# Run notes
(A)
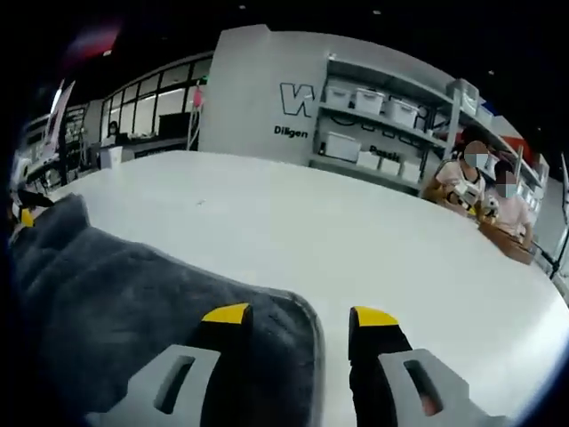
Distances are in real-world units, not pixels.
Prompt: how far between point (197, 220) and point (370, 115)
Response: 6.0 ft

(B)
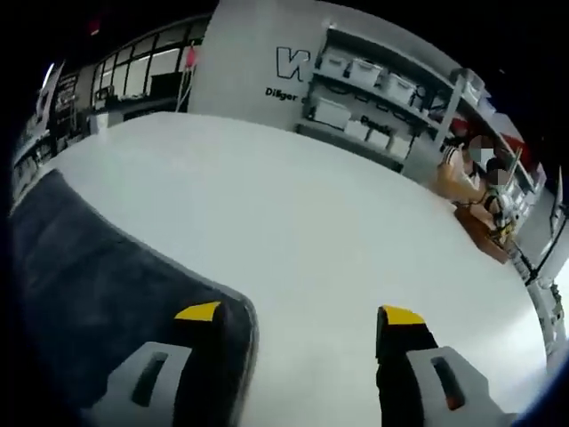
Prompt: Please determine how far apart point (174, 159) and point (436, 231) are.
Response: 2.2 ft

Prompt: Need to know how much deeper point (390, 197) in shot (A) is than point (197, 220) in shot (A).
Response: 1.1 ft

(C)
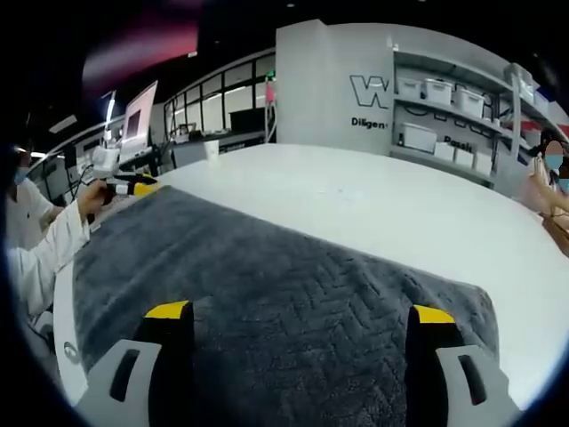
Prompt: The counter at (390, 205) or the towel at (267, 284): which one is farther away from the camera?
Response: the counter

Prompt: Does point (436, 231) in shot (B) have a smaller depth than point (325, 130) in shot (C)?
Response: yes

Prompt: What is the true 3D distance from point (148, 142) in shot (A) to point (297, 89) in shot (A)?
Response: 6.7 ft

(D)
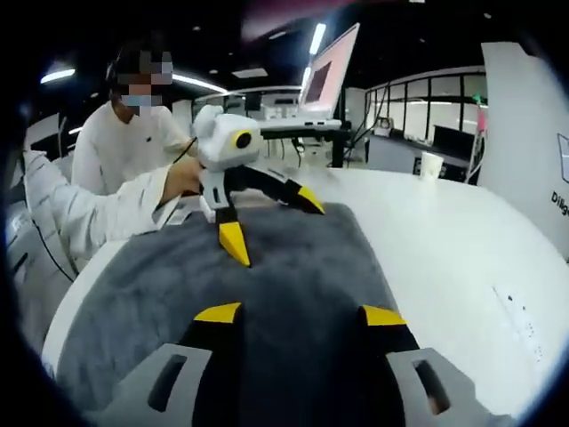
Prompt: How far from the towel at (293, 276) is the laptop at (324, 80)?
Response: 1.5 ft

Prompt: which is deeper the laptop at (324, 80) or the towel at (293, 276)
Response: the laptop

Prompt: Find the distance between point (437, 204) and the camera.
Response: 1.0 ft

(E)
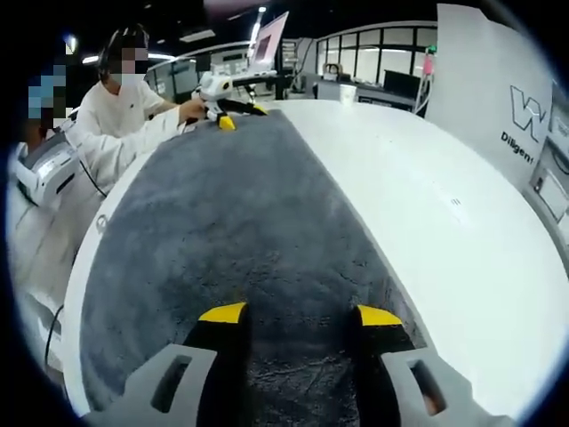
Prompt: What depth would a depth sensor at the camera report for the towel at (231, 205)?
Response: 0.6 ft

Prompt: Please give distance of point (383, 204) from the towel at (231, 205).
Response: 0.6 ft

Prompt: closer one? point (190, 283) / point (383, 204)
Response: point (190, 283)

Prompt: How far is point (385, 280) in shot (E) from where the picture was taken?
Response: 0.4 ft

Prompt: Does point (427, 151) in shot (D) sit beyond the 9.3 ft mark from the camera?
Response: no

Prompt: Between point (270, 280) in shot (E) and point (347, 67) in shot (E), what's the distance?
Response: 19.9 ft

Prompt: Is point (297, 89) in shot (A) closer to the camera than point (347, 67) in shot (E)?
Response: yes

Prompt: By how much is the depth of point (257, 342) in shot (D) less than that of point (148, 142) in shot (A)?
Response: 5.1 ft

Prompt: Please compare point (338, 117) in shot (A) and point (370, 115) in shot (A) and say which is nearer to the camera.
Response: point (370, 115) in shot (A)

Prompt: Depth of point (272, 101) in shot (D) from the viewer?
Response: 18.3 ft

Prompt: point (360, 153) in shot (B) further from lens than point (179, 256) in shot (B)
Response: yes

